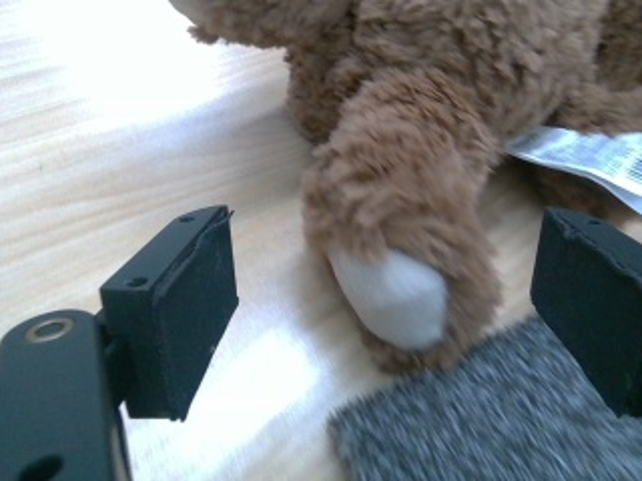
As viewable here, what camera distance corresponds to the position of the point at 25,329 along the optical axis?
7.2 cm

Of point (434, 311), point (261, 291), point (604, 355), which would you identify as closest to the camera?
point (604, 355)

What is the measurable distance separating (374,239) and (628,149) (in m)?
0.130

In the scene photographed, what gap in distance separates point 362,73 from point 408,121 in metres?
0.037

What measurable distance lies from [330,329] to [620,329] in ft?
0.395

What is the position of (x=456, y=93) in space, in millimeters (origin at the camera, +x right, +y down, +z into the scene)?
(54, -59, 169)

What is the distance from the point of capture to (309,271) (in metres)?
0.196

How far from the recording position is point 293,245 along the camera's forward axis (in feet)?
0.668

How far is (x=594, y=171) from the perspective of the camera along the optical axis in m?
0.179

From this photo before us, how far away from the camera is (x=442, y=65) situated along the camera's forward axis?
0.171 m

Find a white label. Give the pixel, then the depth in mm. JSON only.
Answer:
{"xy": [616, 163], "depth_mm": 178}

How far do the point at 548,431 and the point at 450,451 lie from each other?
39 mm

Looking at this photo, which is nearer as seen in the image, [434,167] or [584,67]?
[434,167]

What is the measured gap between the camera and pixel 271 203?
0.217 m

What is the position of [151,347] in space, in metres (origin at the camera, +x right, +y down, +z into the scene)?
(-0.028, 0.018, 0.075)

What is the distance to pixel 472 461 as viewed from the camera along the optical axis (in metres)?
0.139

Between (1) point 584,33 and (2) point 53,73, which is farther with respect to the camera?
(2) point 53,73

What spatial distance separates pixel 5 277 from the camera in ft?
0.616
